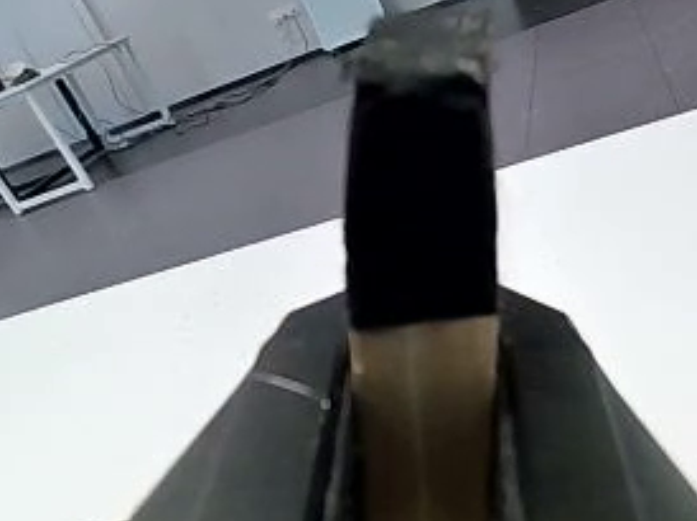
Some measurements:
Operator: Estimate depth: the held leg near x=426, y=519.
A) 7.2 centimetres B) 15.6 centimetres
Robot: A
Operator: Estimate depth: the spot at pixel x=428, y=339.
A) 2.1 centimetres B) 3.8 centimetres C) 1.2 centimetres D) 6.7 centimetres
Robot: D
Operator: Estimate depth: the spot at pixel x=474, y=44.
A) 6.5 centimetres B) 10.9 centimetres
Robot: A
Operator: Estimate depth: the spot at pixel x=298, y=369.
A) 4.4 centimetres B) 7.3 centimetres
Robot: B
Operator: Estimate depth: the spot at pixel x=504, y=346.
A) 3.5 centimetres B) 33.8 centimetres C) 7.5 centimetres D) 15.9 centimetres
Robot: C
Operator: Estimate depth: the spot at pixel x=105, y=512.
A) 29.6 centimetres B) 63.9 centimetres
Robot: A
